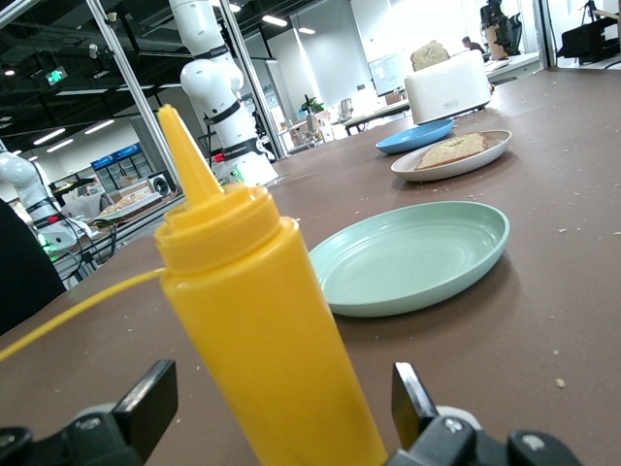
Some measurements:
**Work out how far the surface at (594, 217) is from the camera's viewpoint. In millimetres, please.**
approx. 319 millimetres

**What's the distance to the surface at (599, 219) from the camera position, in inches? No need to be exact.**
approx. 12 inches

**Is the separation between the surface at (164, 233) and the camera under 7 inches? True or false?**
true

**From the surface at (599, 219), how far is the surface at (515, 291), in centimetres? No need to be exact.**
approx. 12 centimetres

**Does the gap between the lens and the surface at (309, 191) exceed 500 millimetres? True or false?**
true

